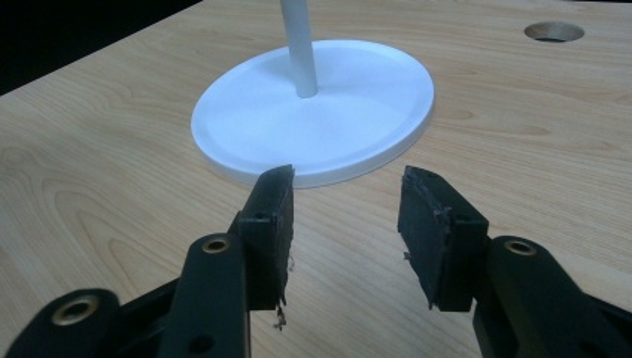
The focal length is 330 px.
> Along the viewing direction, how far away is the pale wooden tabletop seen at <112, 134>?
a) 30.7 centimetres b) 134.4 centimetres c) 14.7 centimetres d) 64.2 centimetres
a)
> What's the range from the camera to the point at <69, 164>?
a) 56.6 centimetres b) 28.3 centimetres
b)
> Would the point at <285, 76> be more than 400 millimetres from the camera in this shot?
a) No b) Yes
a)
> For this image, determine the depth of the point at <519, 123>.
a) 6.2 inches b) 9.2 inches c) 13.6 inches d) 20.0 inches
b)
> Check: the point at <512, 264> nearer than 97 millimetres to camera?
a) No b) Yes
b)
